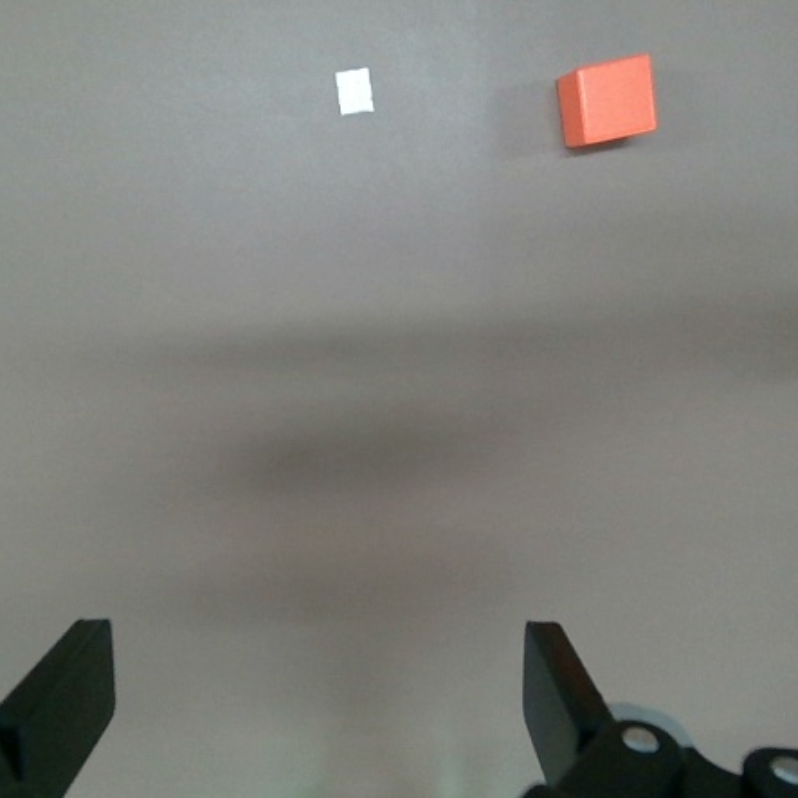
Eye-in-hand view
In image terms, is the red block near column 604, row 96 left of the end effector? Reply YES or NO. NO.
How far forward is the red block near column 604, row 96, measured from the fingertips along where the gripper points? 31.9 centimetres.
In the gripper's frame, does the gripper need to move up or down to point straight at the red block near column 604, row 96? Up.
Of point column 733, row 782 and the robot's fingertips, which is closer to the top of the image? The robot's fingertips.
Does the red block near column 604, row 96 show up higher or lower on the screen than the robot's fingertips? Higher.
